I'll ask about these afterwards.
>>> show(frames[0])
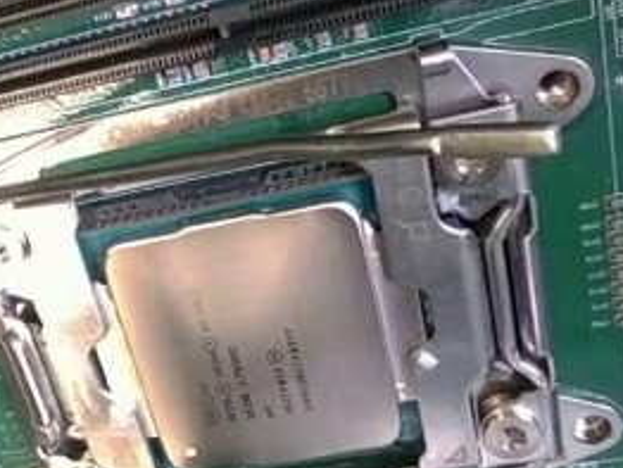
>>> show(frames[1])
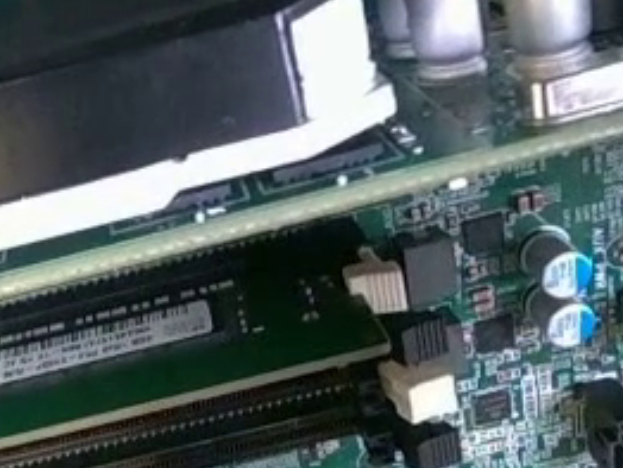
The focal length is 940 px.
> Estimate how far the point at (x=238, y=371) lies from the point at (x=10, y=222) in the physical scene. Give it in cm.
6.0 centimeters
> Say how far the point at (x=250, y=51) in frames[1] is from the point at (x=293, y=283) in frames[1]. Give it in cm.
7.6 centimeters
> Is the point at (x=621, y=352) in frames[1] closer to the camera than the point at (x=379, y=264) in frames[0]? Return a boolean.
false
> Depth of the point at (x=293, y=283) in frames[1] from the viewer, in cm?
13.7 centimeters
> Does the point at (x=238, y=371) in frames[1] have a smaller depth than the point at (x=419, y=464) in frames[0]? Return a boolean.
true
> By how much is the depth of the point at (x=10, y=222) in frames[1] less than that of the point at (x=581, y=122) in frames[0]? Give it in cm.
7.3 centimeters
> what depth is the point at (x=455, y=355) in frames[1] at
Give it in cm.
15.7 centimeters
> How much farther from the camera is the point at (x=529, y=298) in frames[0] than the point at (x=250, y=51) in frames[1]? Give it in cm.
8.0 centimeters
